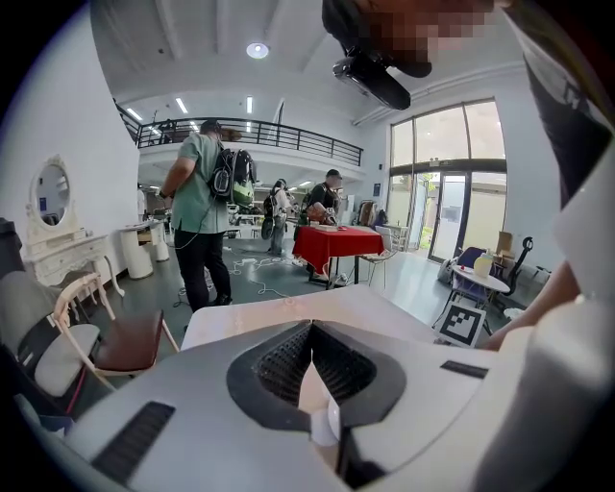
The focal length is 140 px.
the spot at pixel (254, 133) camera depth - 350 cm.
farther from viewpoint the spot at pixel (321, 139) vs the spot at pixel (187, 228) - The spot at pixel (321, 139).
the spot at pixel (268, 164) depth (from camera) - 398 cm.
